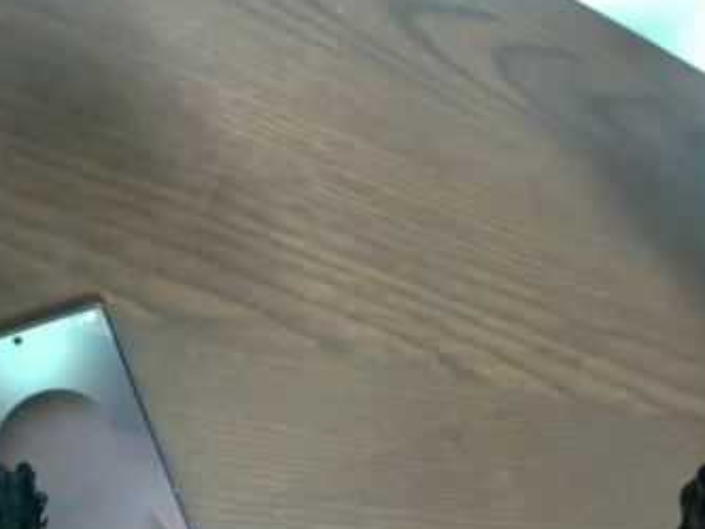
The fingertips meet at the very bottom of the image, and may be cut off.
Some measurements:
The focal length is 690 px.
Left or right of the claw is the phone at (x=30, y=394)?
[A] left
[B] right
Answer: [A] left
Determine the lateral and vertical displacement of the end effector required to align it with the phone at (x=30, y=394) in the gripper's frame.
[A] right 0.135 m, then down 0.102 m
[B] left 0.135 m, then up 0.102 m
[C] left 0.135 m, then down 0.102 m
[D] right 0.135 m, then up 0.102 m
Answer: [C] left 0.135 m, then down 0.102 m
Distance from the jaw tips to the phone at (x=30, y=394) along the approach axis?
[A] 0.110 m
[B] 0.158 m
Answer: [B] 0.158 m
